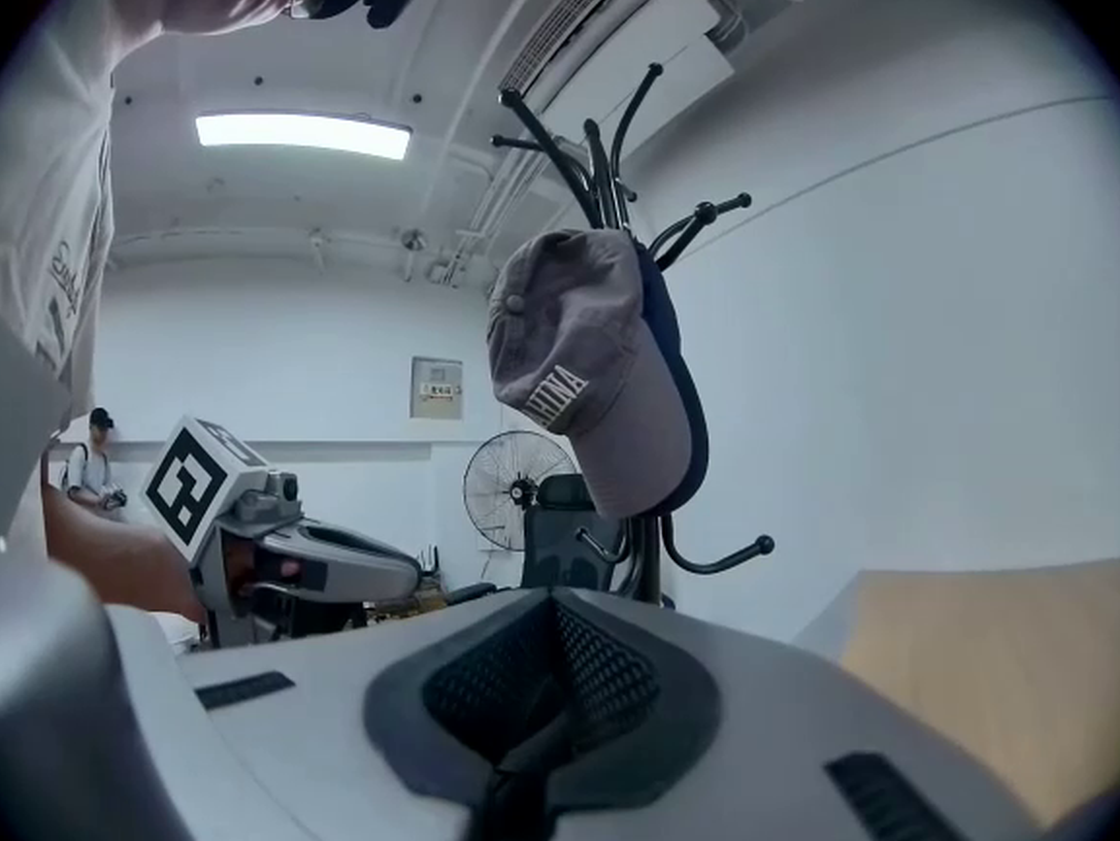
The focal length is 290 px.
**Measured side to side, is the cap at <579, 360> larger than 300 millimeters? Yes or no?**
No

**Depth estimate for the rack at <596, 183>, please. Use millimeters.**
The camera is 329 millimeters from the rack at <596, 183>.

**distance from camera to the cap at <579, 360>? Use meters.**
0.210 meters from the camera.

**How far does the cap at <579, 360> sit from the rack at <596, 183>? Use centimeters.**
Best guess: 32.8 centimeters.

